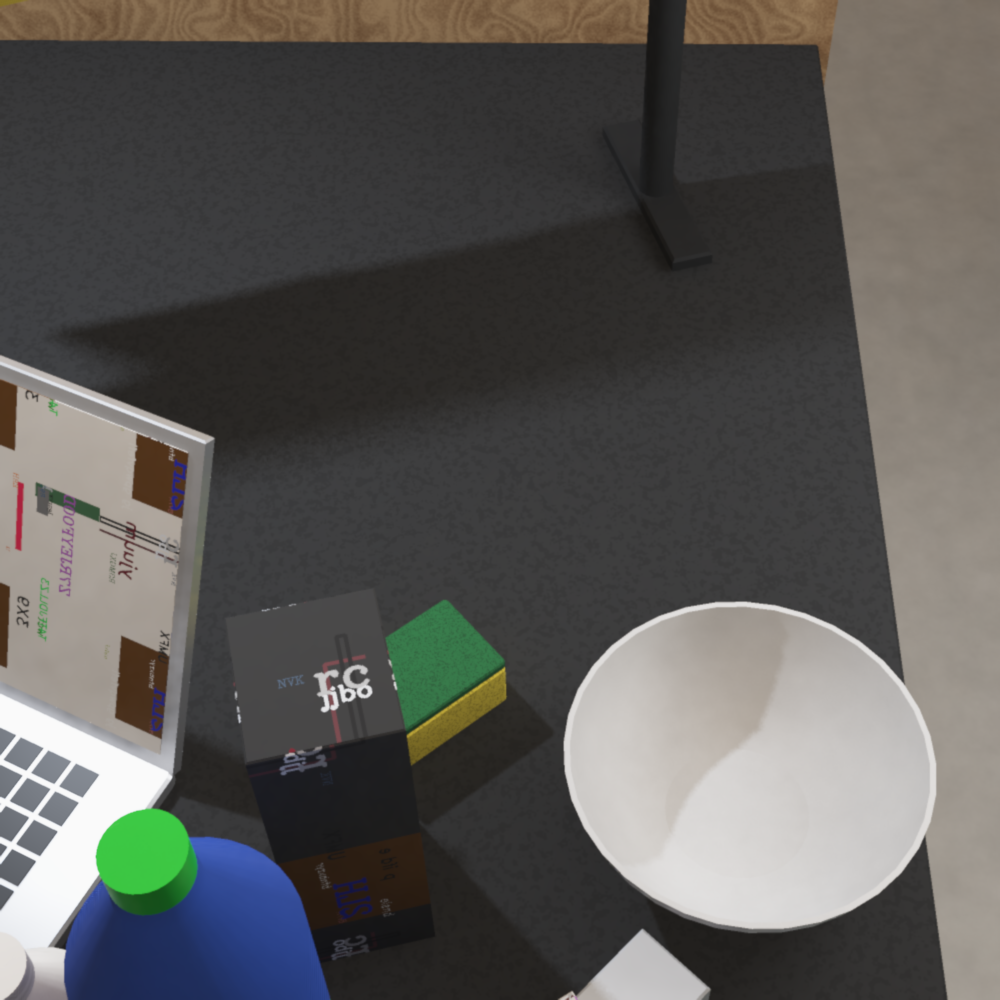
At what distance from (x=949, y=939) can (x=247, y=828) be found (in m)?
1.088

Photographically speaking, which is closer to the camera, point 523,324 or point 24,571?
point 24,571

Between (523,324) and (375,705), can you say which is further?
(523,324)

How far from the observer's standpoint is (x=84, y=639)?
84.8cm

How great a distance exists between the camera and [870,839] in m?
0.809

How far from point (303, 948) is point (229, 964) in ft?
0.123

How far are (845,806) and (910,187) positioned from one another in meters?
1.812

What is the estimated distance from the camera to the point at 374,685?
65.8 centimetres

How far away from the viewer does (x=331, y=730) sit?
645 mm

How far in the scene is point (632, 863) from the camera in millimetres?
802

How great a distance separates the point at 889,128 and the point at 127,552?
2.031m

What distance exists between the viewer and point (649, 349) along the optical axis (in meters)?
1.067

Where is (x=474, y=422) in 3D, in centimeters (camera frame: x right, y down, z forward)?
(-1.7, -5.1, 103.0)

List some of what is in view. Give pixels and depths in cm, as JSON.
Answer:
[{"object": "box", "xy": [333, 769], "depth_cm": 65.5}]

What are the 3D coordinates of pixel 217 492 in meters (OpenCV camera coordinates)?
(-0.180, -0.005, 0.998)

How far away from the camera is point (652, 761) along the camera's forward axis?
859 millimetres

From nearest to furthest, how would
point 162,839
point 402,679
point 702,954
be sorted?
point 162,839 < point 702,954 < point 402,679

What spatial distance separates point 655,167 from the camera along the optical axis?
1.126 m
